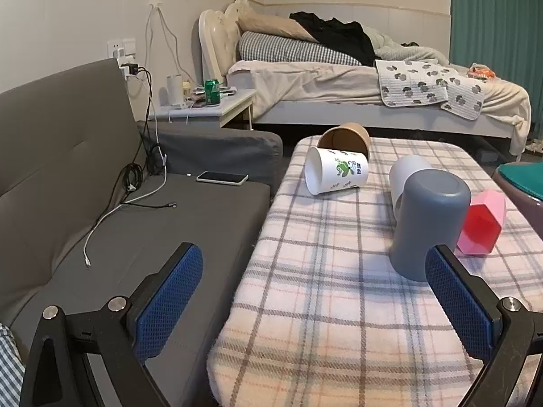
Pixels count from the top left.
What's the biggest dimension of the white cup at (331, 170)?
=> Approximately 9.9 centimetres
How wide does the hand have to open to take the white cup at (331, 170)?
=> Approximately 5.7 centimetres
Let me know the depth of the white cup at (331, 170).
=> Approximately 38.3 centimetres
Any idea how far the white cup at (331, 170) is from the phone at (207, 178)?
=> Approximately 61.1 centimetres
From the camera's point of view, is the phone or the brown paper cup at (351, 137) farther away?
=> The phone
